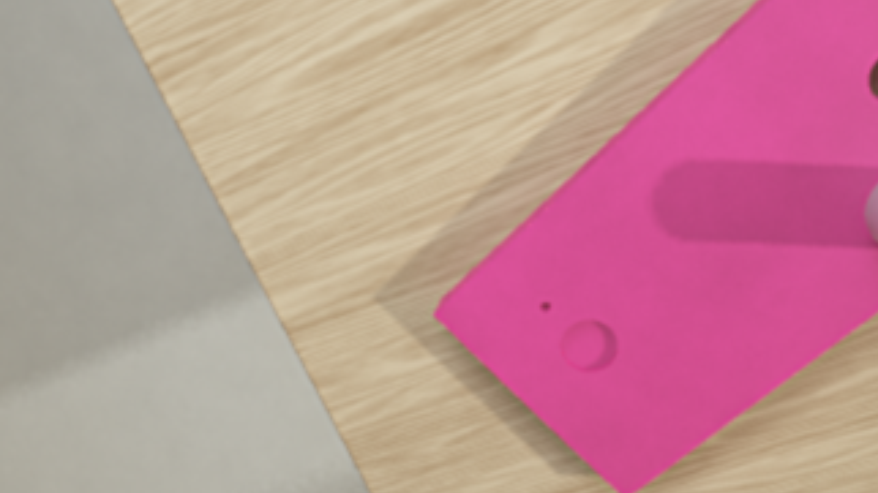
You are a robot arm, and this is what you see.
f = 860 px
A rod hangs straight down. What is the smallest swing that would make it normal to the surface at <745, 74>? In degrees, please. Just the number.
0
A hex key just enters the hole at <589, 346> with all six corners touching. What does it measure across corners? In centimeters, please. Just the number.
2.2
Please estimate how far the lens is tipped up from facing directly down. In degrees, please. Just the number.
19
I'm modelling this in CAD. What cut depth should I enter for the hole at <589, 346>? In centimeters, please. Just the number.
0.4
